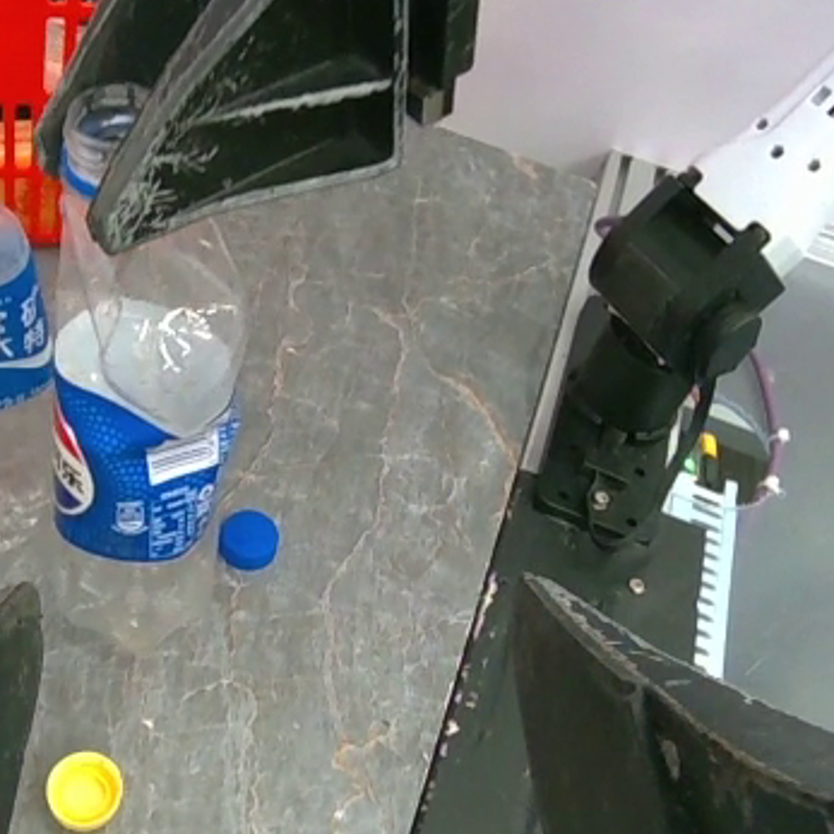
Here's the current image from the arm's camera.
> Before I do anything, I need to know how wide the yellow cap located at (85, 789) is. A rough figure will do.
Around 3 centimetres.
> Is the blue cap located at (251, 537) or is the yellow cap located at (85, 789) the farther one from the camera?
The blue cap.
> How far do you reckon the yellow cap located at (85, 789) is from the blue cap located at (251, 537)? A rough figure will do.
Around 15 centimetres.
